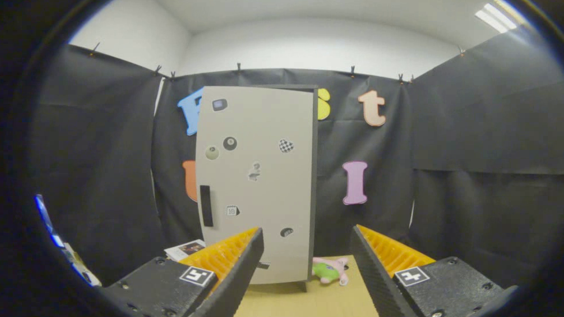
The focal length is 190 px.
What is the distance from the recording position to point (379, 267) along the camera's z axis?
0.249 ft

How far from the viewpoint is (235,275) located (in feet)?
0.27

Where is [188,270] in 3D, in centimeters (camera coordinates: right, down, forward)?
(-4.9, 6.3, 7.0)

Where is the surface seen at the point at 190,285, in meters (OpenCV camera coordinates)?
(-0.044, 0.064, 0.059)

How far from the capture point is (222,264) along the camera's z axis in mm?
90

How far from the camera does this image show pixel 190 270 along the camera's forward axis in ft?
0.23

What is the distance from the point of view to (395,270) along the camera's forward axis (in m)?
0.07

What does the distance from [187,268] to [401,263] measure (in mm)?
116

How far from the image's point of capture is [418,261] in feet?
0.23

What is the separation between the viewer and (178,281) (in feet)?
0.19

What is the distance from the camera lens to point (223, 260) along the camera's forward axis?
0.09 m
